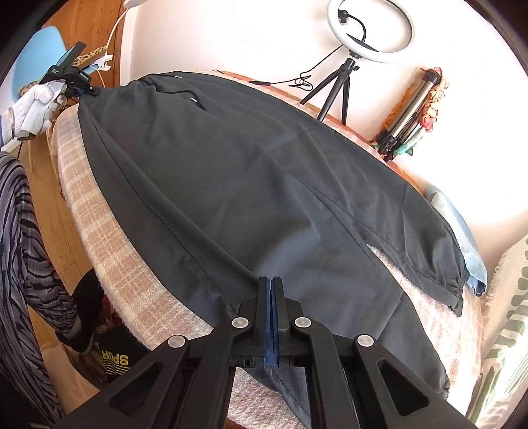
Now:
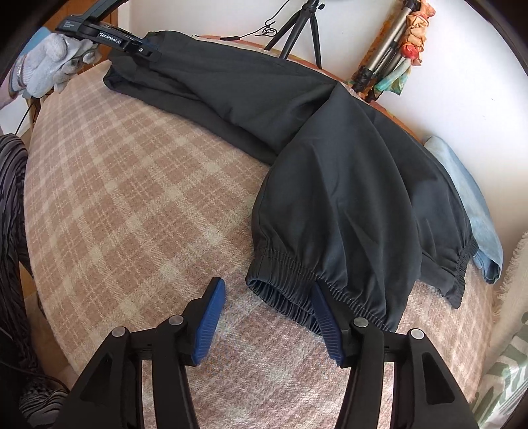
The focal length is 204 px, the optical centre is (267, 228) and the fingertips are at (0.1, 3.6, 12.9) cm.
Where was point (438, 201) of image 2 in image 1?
[446, 250]
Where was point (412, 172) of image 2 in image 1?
[432, 232]
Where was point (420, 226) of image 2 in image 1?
[436, 268]
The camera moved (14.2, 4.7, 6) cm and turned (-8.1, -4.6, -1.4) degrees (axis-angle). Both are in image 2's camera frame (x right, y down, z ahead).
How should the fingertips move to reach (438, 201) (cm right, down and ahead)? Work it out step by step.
In image 1: (446, 250)
Lens distortion: too large to triangulate
Depth ≈ 18.1 cm
Right of the camera ≈ 20.9 cm
Down from the camera ≈ -3.3 cm
Offset = (right, down, depth) - fingertips = (20.9, -3.3, 18.1) - (0.1, 3.6, 12.9) = (20.8, -6.9, 5.2) cm
Between the fingers? no
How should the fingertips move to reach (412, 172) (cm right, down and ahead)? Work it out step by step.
In image 1: (432, 232)
Lens distortion: too large to triangulate
Depth ≈ 18.9 cm
Right of the camera ≈ 17.2 cm
Down from the camera ≈ -6.7 cm
Offset = (right, down, depth) - fingertips = (17.2, -6.7, 18.9) - (0.1, 3.6, 12.9) = (17.1, -10.3, 6.0) cm
Between the fingers? no
